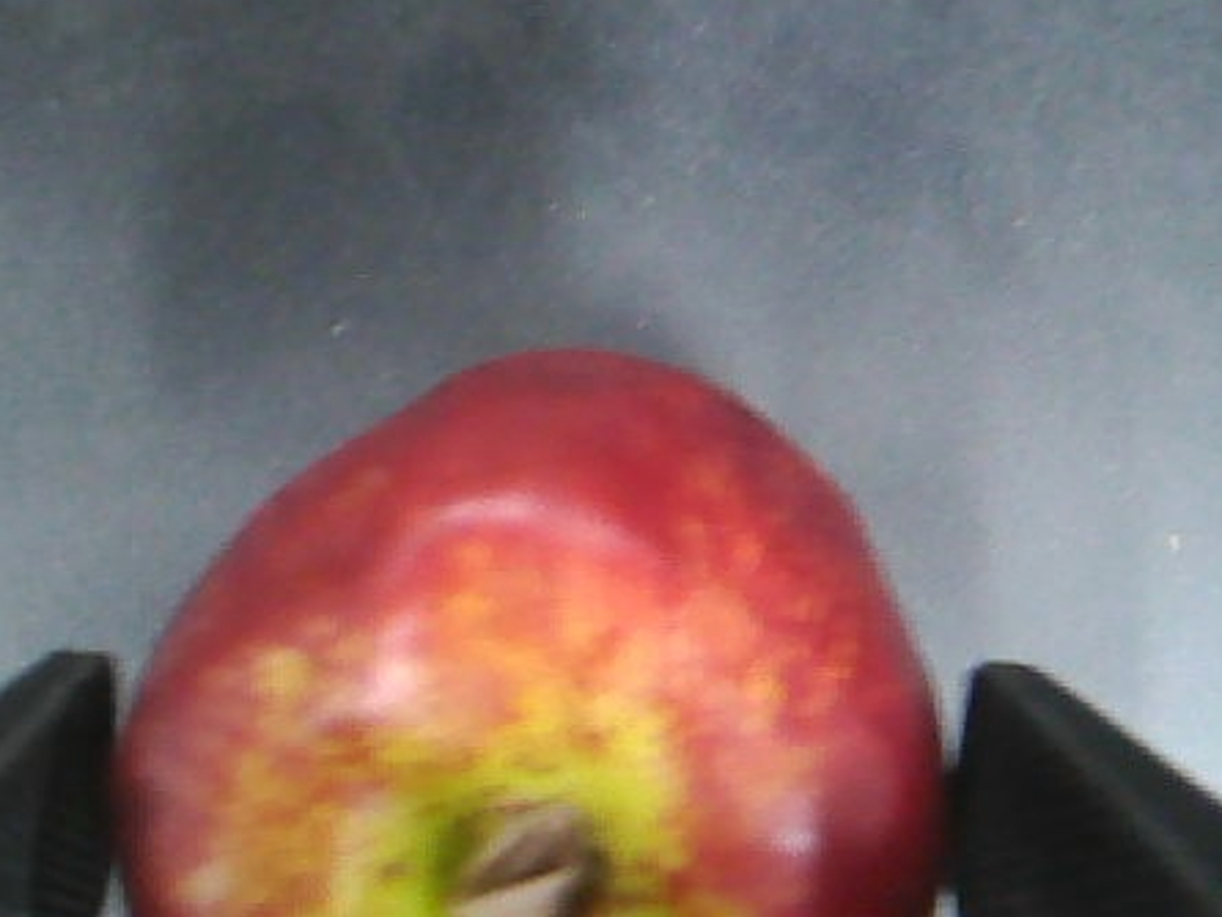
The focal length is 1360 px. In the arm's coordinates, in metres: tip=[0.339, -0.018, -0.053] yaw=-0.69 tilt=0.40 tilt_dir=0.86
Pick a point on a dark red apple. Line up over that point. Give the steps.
Dark red apple: pixel (528, 775)
Spot straight below the gripper: (551, 760)
Offset right in the image ~ -0.002 m
Offset up in the image ~ 0.004 m
Image right, in the arm's axes = (cos(yaw), sin(yaw)) = (cos(-0.69), sin(-0.69)) = (0.771, -0.637)
Image up, in the arm's axes = (-sin(yaw), cos(yaw)) = (0.637, 0.771)
Move = offset right * image right + offset up * image up = -0.002 * (0.771, -0.637) + 0.004 * (0.637, 0.771) = (0.001, 0.004) m
New position = tip + move = (0.339, -0.018) + (0.001, 0.004) = (0.340, -0.014) m
Length of the move = sqrt(0.001**2 + 0.004**2) = 0.004 m
Already lined up (within 0.02 m)? 0.004 < 0.02, so yes
